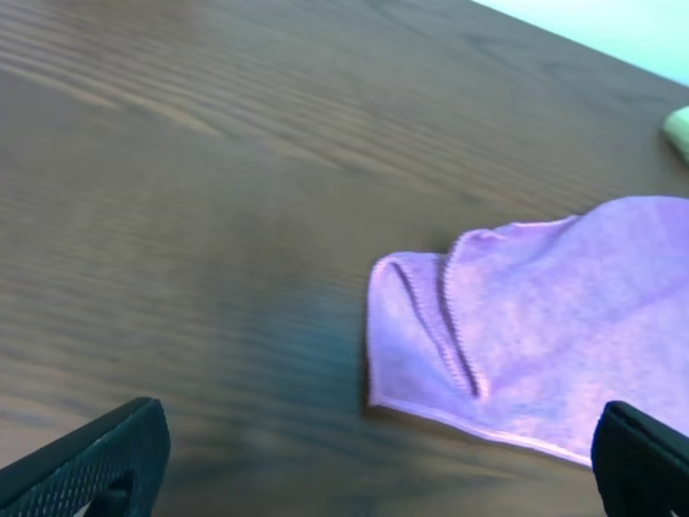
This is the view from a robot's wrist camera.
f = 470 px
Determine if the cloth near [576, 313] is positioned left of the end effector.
no

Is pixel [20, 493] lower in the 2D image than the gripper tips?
yes

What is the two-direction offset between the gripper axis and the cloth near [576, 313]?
129 mm to the right; 93 mm down

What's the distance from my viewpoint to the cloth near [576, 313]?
about 302 mm

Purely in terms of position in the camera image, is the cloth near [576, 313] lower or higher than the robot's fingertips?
higher

